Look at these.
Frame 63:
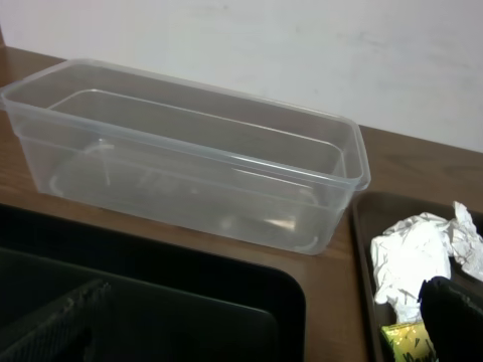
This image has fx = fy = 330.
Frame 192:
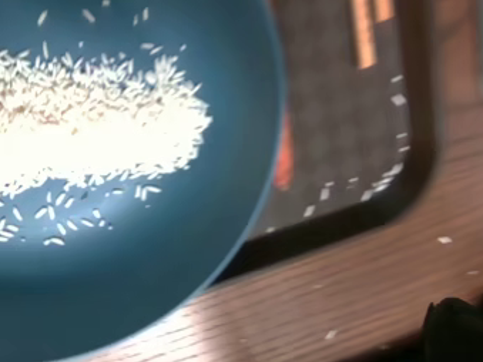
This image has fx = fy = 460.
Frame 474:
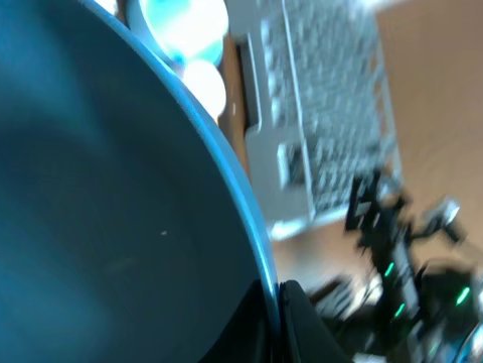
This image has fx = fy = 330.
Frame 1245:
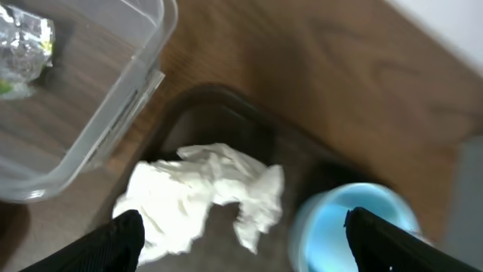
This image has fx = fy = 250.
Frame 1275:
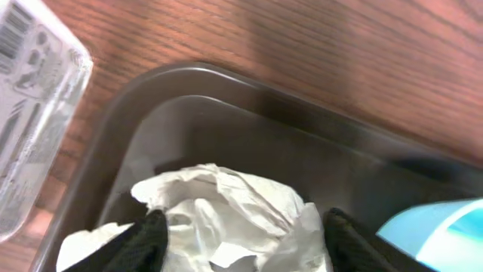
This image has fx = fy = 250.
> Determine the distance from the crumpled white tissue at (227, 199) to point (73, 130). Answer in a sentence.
Between the crumpled white tissue at (227, 199) and point (73, 130), the distance is 9.2 cm.
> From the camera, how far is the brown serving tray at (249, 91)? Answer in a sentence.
The brown serving tray at (249, 91) lies at roughly 13.7 cm from the camera.
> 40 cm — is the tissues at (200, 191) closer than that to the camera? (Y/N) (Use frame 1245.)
Y
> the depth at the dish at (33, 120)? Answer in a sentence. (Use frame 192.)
The distance between the camera and the dish at (33, 120) comes out to 19.7 cm.
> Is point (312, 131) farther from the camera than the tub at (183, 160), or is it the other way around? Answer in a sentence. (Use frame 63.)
Of the pair point (312, 131) and the tub at (183, 160), the one farther out is point (312, 131).
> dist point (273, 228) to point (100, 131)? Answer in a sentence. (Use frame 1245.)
A string stretched from point (273, 228) to point (100, 131) would measure 17.8 cm.
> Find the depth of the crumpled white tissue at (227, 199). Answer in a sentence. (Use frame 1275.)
The distance from the camera to the crumpled white tissue at (227, 199) is 11.3 cm.
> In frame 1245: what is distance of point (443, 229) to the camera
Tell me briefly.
The depth at point (443, 229) is 29.3 cm.
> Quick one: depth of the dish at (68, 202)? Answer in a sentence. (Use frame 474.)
From the lens, the dish at (68, 202) is about 14.2 cm away.
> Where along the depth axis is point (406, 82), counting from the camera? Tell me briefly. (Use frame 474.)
Along the camera's viewing axis, point (406, 82) is 94.5 cm out.
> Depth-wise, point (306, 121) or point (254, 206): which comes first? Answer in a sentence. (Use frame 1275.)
From the camera's viewpoint, the closer of point (306, 121) and point (254, 206) is point (254, 206).
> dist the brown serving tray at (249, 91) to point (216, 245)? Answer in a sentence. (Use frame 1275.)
Going straight from the brown serving tray at (249, 91) to point (216, 245) covers 8.0 cm.
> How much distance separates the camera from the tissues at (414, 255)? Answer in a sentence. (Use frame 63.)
The distance between the lens and the tissues at (414, 255) is 28.3 cm.
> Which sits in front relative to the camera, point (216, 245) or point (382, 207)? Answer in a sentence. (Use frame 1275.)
In the depth comparison of point (216, 245) and point (382, 207), the closer one is point (216, 245).
